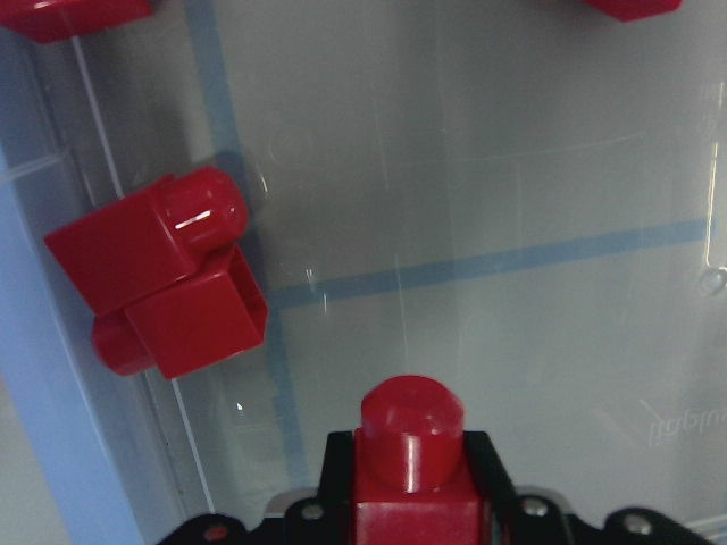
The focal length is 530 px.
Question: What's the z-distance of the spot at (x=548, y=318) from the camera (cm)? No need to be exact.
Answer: 24 cm.

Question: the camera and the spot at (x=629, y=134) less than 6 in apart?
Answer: No.

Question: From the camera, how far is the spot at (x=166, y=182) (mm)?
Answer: 180 mm.

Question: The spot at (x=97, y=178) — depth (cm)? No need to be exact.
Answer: 19 cm.

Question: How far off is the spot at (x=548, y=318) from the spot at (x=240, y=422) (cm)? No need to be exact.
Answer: 15 cm.

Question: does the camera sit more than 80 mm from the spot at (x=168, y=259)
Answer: Yes.

